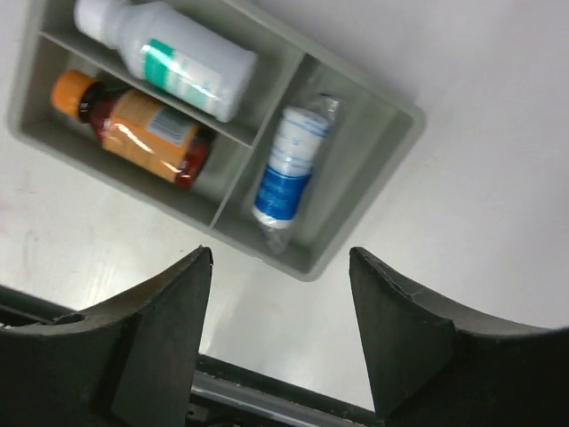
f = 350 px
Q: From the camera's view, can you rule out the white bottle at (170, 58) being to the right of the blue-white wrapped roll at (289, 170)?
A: yes
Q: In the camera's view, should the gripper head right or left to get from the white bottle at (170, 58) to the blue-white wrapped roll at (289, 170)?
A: right
